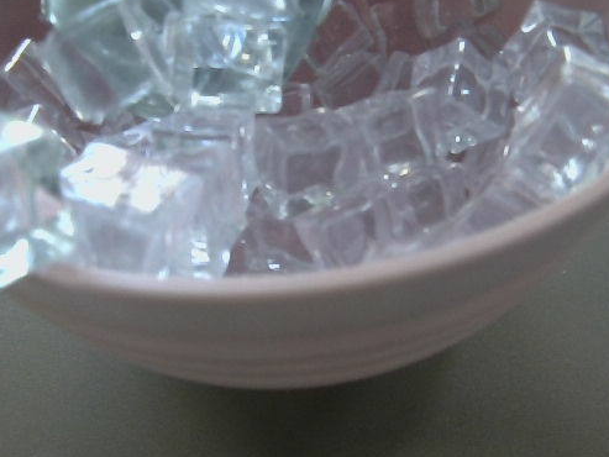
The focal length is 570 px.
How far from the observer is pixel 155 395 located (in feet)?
0.654

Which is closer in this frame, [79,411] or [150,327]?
[150,327]

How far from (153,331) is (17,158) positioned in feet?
0.137

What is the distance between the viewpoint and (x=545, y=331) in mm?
207

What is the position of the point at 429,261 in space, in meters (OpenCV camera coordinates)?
(0.022, 0.006, 0.102)

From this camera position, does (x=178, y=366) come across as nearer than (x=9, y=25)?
Yes

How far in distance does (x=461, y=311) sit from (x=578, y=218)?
0.030m

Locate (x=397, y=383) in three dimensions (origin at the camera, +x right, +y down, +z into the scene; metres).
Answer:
(0.032, 0.054, 0.199)

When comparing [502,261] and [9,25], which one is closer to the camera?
[502,261]

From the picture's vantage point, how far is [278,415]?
0.194 meters

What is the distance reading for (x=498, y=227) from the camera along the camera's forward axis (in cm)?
10.7

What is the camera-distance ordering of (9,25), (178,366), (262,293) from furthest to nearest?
(9,25)
(178,366)
(262,293)

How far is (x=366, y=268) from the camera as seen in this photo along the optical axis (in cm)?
10.3

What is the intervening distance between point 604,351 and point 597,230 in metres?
0.051

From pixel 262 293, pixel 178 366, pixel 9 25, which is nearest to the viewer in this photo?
pixel 262 293

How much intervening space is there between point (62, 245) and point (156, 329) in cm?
2.4

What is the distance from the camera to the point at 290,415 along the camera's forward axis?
0.637ft

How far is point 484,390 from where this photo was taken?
19.7cm

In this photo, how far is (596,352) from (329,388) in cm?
9.6

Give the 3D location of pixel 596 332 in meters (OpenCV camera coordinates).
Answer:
(0.105, 0.038, 0.207)

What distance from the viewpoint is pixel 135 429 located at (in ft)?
0.636

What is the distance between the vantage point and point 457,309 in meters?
0.121

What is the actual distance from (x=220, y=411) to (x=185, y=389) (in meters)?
0.015
